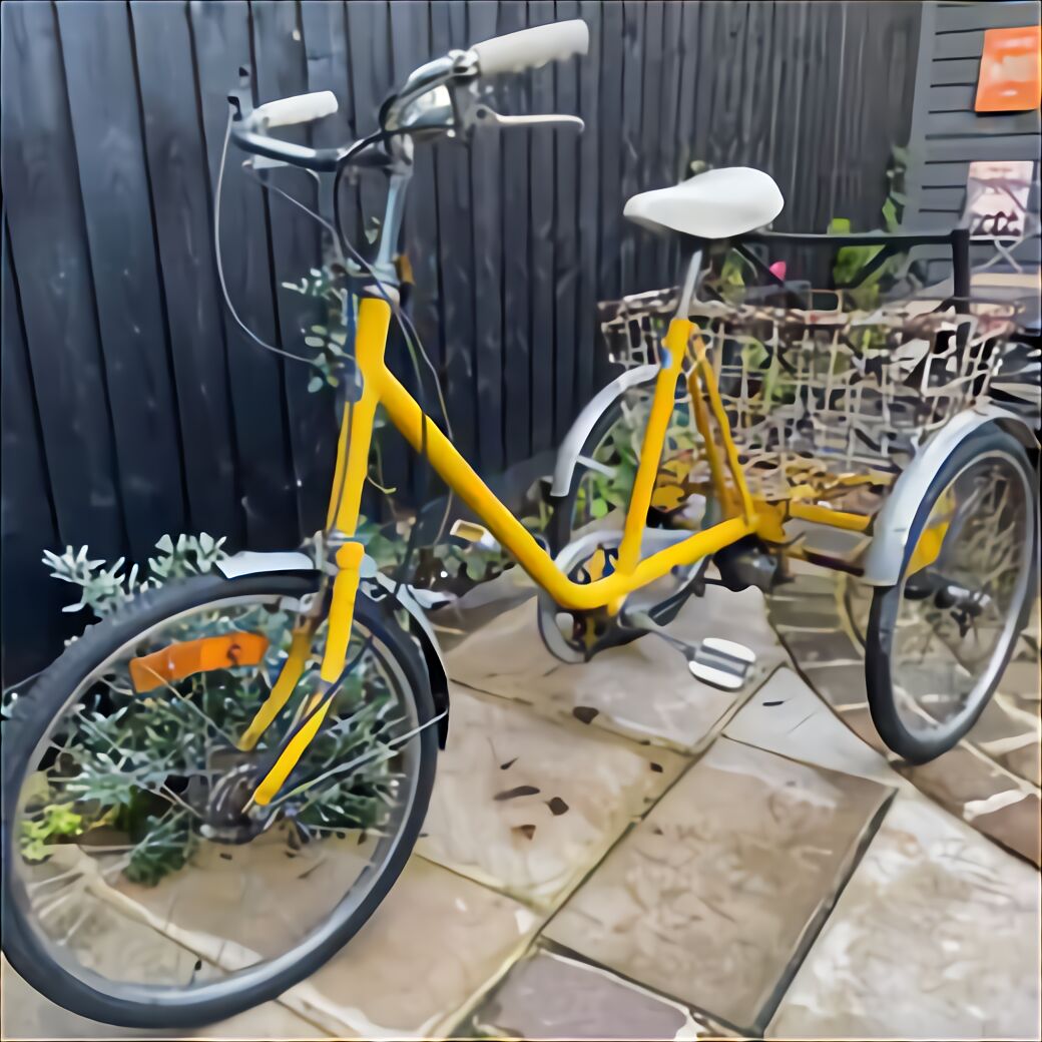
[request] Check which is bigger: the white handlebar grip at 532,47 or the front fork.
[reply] the front fork
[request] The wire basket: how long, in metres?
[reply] 0.56 m
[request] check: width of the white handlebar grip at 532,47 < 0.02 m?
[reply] no
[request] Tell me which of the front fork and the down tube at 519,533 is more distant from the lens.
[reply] the down tube
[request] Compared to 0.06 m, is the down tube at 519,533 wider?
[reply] no
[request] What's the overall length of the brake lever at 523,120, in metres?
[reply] 0.12 m
